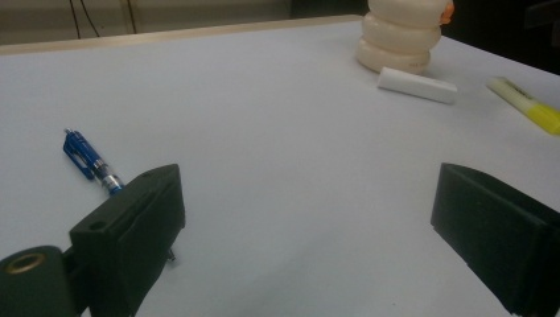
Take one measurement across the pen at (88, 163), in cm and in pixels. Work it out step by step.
Physical size ≈ 1.5 cm
Endpoints: (81, 169), (98, 155)
Size in pixels = √((98 − 81)² + (169 − 155)²) = 22 px
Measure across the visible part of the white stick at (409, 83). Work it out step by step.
Physical size ≈ 8.9 cm
Endpoints: (380, 76), (454, 95)
Size in pixels = √((454 − 380)² + (95 − 76)²) = 76 px
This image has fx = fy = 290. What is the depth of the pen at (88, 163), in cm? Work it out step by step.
Distance = focal length × physical size ÷ size in pixels = 290 × 1.5 ÷ 22 = 19.8 cm
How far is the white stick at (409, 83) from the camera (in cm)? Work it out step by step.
Distance = focal length × physical size ÷ size in pixels = 290 × 8.9 ÷ 76 = 34.0 cm
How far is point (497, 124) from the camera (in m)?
0.320
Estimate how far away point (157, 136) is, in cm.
24.0
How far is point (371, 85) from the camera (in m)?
0.361
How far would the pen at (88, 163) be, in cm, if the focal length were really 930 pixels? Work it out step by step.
Distance = focal length × physical size ÷ size in pixels = 930 × 1.5 ÷ 22 = 63.4 cm
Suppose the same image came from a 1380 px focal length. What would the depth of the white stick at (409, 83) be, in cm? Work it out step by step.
Distance = focal length × physical size ÷ size in pixels = 1380 × 8.9 ÷ 76 = 161.6 cm
